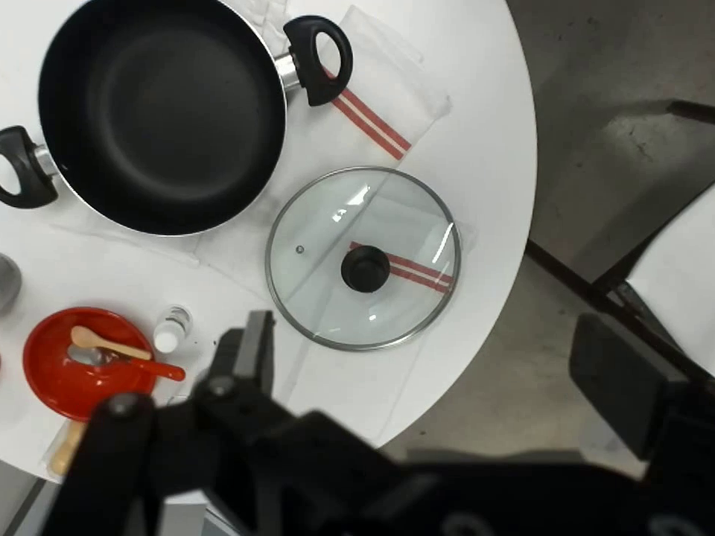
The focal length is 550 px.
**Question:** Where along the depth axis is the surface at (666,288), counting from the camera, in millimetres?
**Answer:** Around 1161 mm

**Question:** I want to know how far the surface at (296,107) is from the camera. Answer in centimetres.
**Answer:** Around 64.1 cm

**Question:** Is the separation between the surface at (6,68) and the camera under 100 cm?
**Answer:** Yep

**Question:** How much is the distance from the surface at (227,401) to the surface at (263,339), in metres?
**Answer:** Around 0.029 m

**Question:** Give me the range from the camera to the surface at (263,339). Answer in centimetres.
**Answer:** Around 13.5 cm

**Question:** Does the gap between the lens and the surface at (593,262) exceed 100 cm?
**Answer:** Yep

